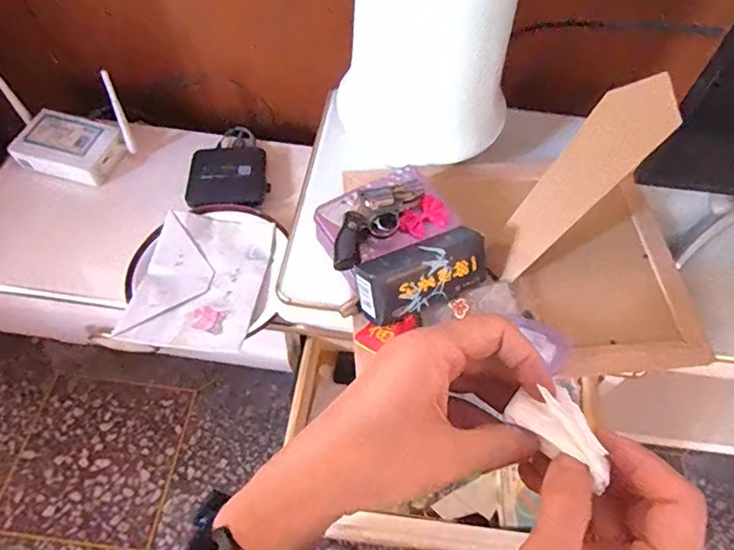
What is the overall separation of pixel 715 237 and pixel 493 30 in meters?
0.340

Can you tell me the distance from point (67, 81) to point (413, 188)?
2.262 ft

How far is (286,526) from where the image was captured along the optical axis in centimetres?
22.8

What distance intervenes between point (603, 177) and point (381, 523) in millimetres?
458

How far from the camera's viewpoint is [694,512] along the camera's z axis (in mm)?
219

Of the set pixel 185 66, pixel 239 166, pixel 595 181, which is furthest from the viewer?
pixel 185 66

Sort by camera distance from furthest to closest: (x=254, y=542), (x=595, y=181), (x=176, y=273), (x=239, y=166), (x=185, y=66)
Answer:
(x=185, y=66)
(x=239, y=166)
(x=176, y=273)
(x=595, y=181)
(x=254, y=542)

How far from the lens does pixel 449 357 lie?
0.800 feet

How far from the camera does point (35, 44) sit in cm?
79.2

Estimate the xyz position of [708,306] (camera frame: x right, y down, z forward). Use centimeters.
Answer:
(35.8, 3.3, 51.0)

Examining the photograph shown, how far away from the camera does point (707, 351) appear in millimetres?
482

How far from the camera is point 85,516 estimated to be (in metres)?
0.818

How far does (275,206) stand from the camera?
73.3 centimetres

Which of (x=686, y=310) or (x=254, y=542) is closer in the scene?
(x=254, y=542)

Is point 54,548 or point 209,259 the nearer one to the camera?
point 209,259

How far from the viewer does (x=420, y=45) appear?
514 mm

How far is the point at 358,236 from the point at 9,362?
80.9 centimetres

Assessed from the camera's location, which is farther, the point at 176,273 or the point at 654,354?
the point at 176,273

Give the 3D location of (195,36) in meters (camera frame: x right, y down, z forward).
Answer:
(-0.284, -0.398, 0.854)

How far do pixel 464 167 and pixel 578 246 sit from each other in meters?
0.158

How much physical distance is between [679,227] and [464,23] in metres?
0.327

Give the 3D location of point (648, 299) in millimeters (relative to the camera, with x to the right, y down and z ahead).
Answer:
(294, 25, 511)

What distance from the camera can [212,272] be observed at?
25.62 inches
